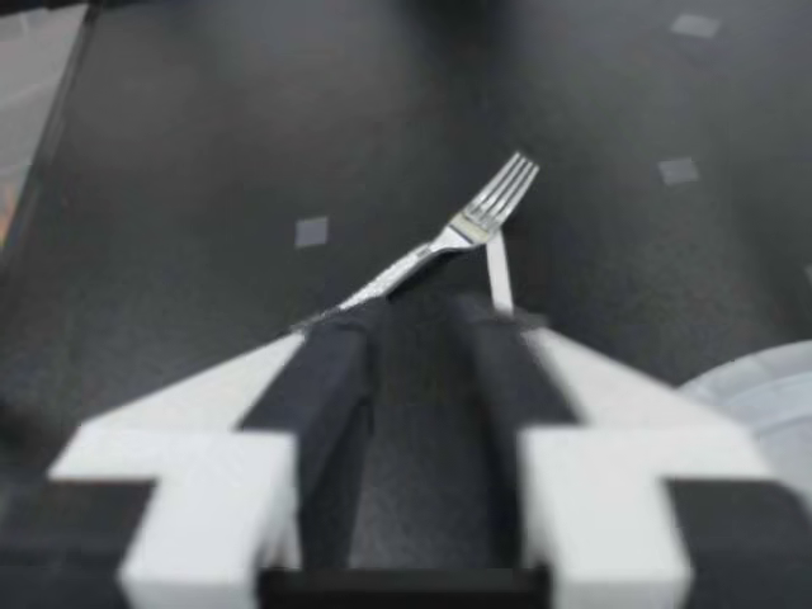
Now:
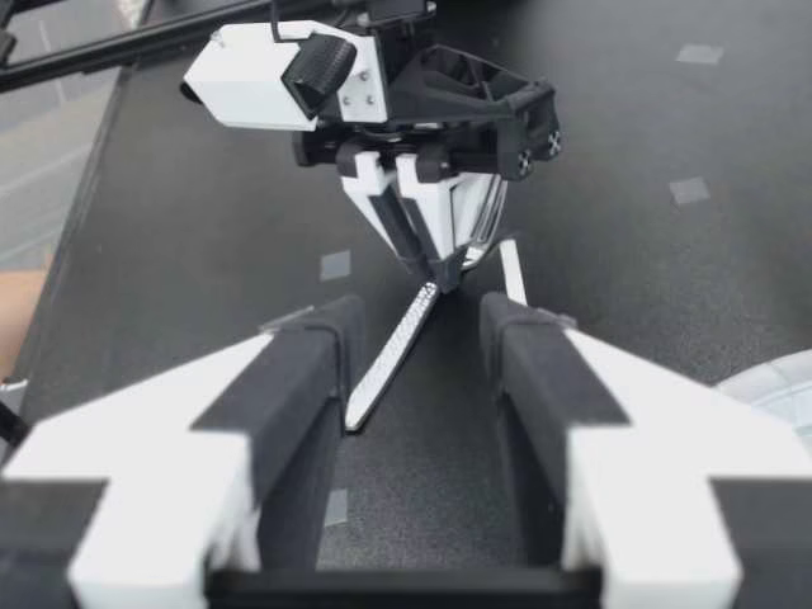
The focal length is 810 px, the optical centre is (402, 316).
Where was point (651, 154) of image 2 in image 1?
[641, 130]
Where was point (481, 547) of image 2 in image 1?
[456, 534]
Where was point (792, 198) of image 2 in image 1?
[782, 185]
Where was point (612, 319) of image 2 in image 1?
[595, 302]
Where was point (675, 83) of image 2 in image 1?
[669, 56]
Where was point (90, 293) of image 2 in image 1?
[54, 249]
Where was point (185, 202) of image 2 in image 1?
[156, 155]
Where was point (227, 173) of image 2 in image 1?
[201, 126]
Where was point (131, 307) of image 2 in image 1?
[97, 266]
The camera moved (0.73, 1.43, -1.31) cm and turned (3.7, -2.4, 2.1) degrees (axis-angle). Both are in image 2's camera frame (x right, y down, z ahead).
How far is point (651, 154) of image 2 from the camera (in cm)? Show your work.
Same point in image 1: (641, 130)
Lens distortion: small
Without the rotation = (641, 130) rotated by (-3.7, 2.4, -2.1) degrees = (669, 173)
Shift in y = 173 - 154 = 19 px
Pixels from centre = 173 - 316 = -143 px
Depth = (focal length * move down - pixels from centre * move ahead) / shift = (810 * 1.43 - (-143) * (-1.31)) / 19 = (1158.3 - 187.33) / 19 = 970.97 / 19 = 51.1 cm
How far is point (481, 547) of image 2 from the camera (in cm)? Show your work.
Same point in image 1: (456, 534)
Lens distortion: small
Without the rotation = (456, 534) rotated by (-3.7, 2.4, -2.1) degrees = (501, 589)
Shift in y = 589 - 547 = 42 px
Pixels from centre = 589 - 316 = 273 px
Depth = (focal length * move down - pixels from centre * move ahead) / shift = (810 * 1.43 - 273 * (-1.31)) / 42 = (1158.3 - (-357.63)) / 42 = 1515.93 / 42 = 36.1 cm
